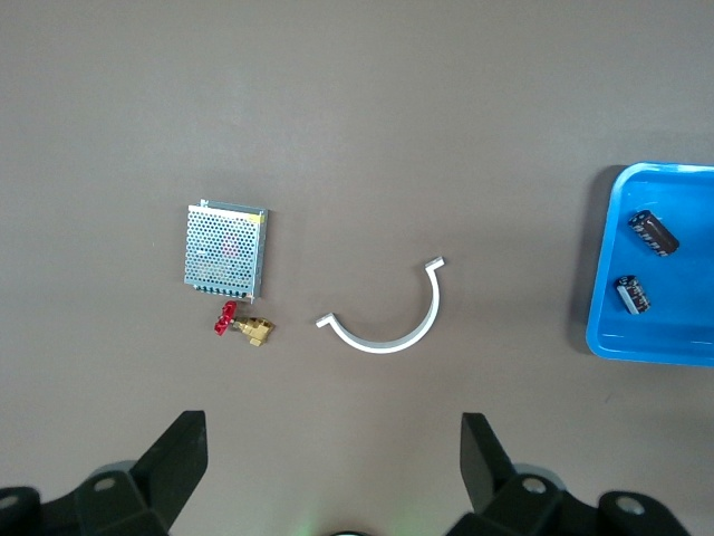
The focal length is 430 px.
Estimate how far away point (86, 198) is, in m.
0.62
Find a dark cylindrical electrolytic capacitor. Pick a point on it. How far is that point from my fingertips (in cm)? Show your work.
Where the fingertips would meet: pixel (333, 436), depth ~ 16.4 cm
Dark cylindrical electrolytic capacitor: pixel (645, 223), depth ~ 55.2 cm
Forward = object depth - fingertip depth = 55.2 - 16.4 = 38.8 cm
Right of the fingertips ~ 37.7 cm
Down from the fingertips ~ -12.5 cm
Total distance = sqrt(forward**2 + right**2 + down**2) = sqrt(38.8**2 + 37.7**2 + (-12.5)**2) = 55.5 cm
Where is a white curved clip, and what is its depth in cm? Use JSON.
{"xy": [391, 346], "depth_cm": 61.9}
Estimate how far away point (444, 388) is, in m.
0.65
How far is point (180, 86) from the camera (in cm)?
58.2
